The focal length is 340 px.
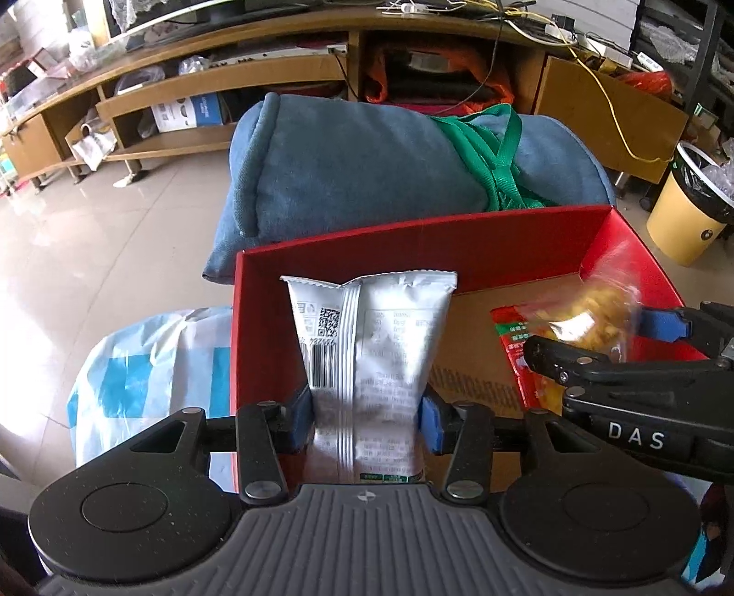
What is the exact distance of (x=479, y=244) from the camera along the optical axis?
0.223 meters

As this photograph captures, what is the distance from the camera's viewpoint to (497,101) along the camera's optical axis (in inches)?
25.33

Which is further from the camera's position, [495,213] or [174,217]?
[174,217]

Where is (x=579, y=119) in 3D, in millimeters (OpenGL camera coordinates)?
(474, 423, -568)

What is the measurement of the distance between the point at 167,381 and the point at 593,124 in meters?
0.882

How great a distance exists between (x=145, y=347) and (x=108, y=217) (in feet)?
2.734

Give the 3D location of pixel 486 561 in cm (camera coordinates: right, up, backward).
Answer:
(1.9, -3.9, -4.1)

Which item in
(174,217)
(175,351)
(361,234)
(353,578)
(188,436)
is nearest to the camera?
(353,578)

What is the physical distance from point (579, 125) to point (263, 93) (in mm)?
802

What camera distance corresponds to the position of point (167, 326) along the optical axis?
0.247 meters

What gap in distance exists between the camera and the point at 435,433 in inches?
3.98

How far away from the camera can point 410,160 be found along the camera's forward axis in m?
0.239

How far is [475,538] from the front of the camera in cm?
4.6

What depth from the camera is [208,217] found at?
0.719m

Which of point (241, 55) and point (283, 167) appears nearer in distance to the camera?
point (283, 167)

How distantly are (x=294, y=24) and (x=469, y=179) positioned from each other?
22.77 inches

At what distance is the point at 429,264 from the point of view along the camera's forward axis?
22.9 cm

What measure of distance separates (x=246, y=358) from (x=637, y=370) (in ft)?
0.571

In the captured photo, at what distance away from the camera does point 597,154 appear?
626mm

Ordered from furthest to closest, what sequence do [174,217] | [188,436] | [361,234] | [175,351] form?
[174,217] → [175,351] → [361,234] → [188,436]

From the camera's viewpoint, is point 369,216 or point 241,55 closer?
point 369,216

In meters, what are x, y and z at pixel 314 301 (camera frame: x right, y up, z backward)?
(-0.019, 0.003, -0.124)

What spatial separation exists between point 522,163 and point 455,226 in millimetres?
137
